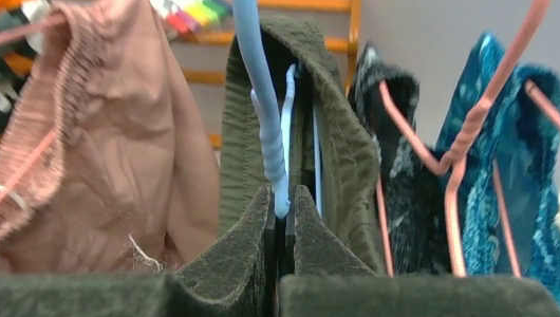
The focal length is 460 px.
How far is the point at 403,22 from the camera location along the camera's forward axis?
0.568 m

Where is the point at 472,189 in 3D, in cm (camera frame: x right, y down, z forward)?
(11.1, 1.8, 25.8)

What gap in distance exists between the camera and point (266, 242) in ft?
0.327

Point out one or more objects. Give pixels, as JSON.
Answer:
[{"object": "light-blue hanger", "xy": [261, 108]}]

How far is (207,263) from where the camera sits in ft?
0.280

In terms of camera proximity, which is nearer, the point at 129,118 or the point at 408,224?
the point at 408,224

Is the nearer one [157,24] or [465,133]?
[465,133]

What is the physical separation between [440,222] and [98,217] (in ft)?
0.901

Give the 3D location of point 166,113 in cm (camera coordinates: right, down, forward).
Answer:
(-10.1, -4.1, 41.6)

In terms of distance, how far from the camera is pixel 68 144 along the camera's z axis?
0.329 metres

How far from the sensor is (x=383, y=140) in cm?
28.5

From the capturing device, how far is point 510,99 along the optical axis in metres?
0.252

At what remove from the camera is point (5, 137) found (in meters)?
0.361

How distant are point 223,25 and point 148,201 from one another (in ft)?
0.752

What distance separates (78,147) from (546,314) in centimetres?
35.7

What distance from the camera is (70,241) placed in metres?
0.374

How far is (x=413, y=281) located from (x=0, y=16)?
42.6cm

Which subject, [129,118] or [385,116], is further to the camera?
[129,118]
